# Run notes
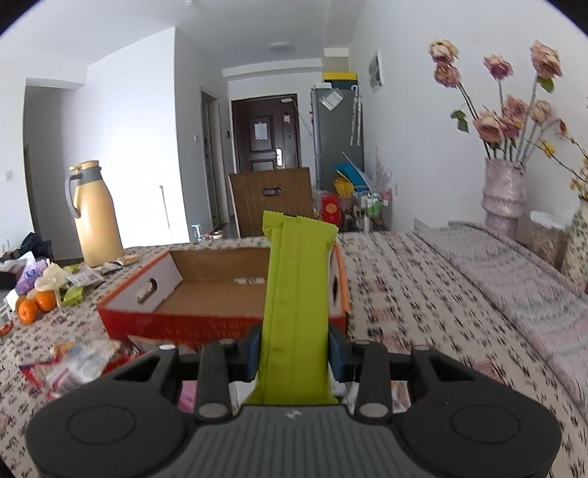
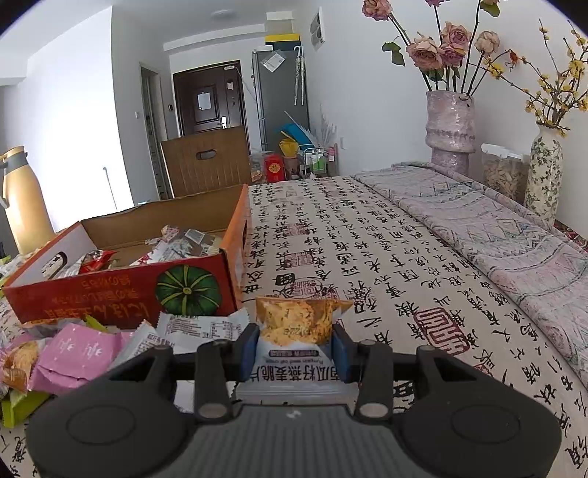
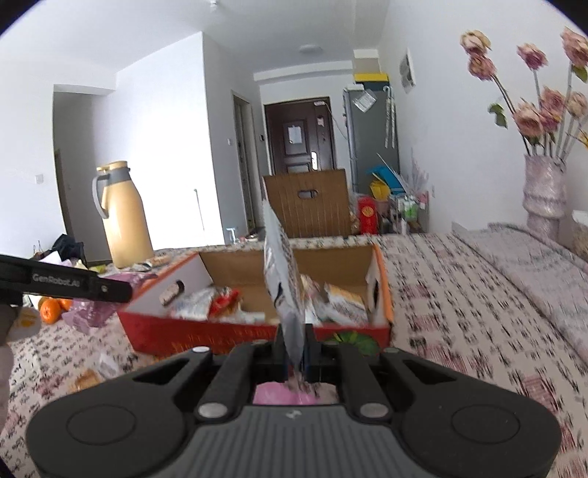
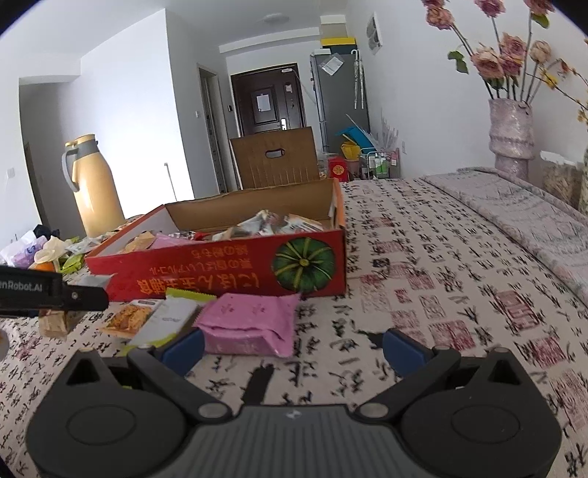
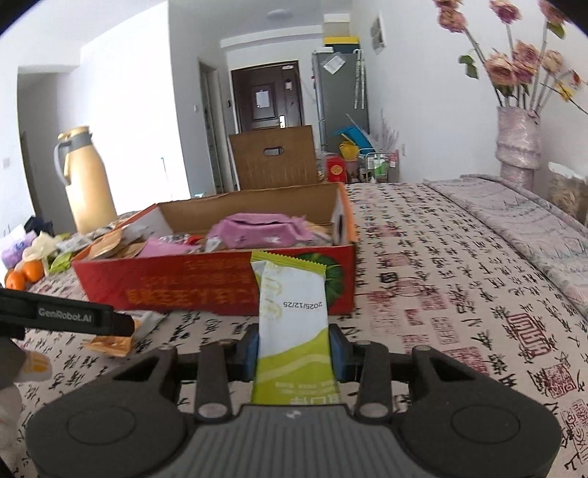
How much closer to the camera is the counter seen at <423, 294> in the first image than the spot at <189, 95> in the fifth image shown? 2.28 m
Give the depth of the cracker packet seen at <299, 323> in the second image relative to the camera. Around 0.12 m
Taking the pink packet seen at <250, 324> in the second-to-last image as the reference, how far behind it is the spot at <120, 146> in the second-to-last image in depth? Around 2.34 m
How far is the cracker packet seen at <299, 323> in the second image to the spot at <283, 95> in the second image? Around 3.05 m
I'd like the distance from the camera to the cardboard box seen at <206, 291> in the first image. Around 0.47 m
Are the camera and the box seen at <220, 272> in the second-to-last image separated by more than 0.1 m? Yes
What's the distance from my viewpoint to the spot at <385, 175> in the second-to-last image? Around 1.90 m
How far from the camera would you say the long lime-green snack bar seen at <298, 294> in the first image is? Around 0.12 m
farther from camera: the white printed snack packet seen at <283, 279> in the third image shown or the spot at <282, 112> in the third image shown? The spot at <282, 112> in the third image shown
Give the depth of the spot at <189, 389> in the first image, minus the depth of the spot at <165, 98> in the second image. -3.37 m
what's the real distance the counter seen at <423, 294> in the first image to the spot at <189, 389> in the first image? Around 0.37 m
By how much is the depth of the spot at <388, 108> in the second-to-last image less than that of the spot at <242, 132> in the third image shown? 1.84 m
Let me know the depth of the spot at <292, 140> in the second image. Around 2.63 m
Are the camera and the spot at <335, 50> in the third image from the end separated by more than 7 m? No
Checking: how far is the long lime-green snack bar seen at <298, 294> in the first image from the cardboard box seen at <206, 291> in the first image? Around 0.39 m
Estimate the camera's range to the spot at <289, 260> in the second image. Around 0.32 m
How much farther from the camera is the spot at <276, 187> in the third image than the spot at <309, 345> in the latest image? 1.13 m
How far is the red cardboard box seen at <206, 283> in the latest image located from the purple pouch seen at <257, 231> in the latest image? Around 0.06 m
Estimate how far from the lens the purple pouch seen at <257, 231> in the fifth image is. Around 0.23 m
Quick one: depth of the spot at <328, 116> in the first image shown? Around 2.85 m
